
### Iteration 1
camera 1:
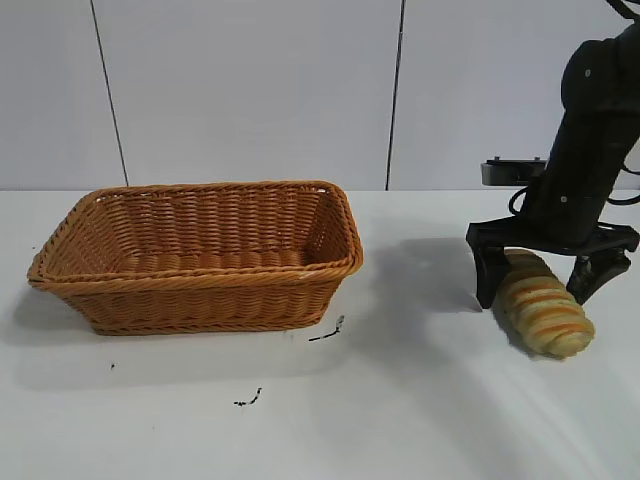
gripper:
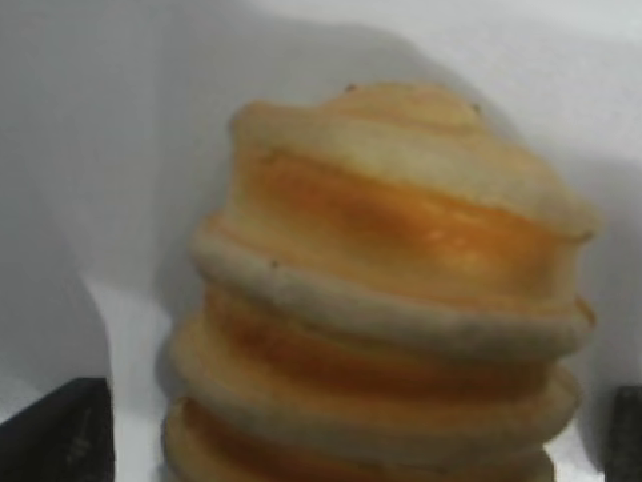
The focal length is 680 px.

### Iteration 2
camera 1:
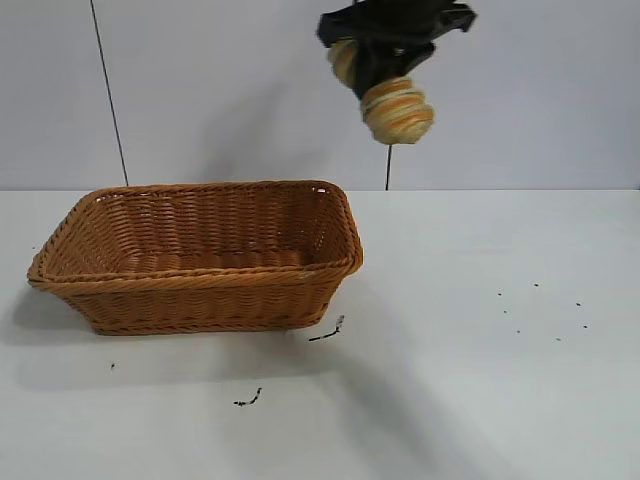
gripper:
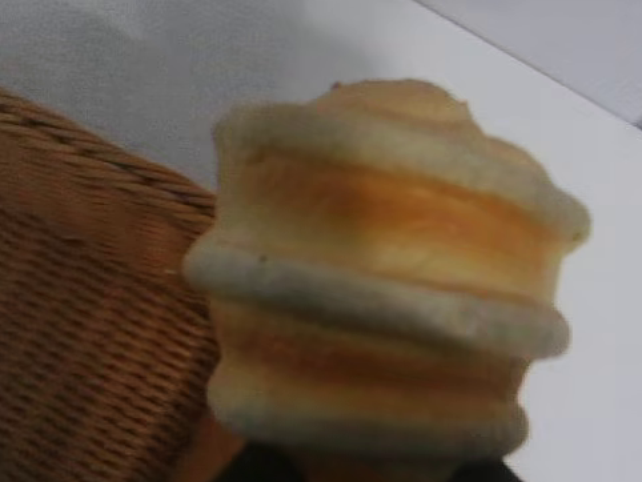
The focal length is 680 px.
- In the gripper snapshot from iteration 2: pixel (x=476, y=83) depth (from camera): 328 millimetres

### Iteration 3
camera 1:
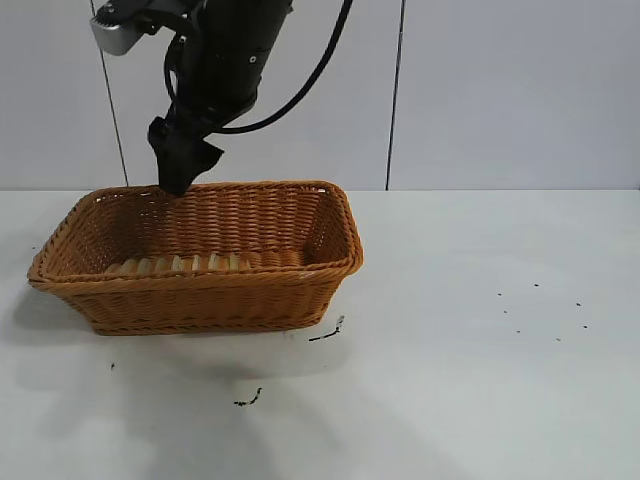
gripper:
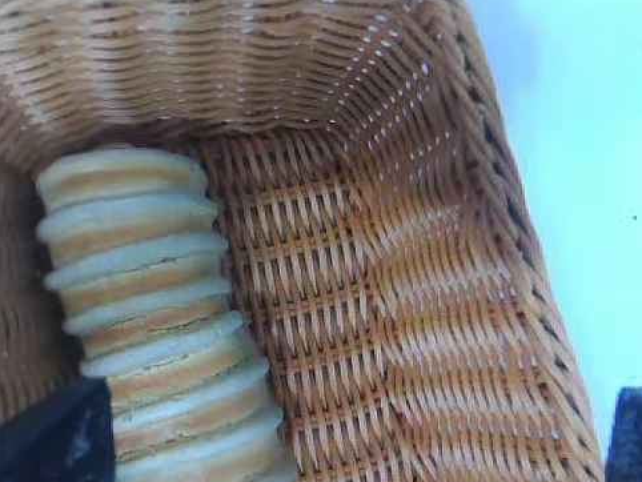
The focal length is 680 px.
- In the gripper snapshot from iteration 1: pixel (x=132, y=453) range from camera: 130 millimetres
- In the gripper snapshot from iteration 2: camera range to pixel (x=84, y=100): 308 millimetres
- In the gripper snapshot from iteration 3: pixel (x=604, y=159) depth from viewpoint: 306 millimetres
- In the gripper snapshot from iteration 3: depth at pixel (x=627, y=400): 112 millimetres
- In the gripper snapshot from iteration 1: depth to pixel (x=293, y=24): 112 millimetres
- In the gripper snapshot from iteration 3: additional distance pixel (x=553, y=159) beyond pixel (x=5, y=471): 214 millimetres
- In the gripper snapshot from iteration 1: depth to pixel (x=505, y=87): 111 millimetres
